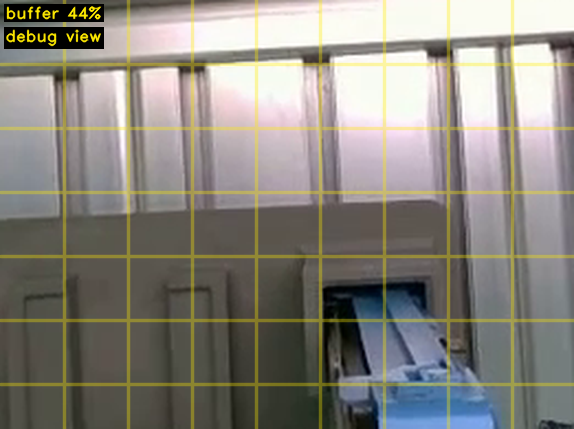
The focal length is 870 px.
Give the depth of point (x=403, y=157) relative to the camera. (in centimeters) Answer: ~27.5 cm
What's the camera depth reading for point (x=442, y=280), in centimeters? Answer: ~27.1 cm
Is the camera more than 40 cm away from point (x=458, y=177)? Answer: no
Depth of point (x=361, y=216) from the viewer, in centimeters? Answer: ~27.1 cm
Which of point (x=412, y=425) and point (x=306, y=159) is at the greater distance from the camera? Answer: point (x=306, y=159)
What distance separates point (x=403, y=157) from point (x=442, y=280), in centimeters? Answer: ~4.0 cm
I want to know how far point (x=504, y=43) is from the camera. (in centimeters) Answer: ~27.2 cm
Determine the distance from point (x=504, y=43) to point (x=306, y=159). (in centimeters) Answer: ~7.4 cm
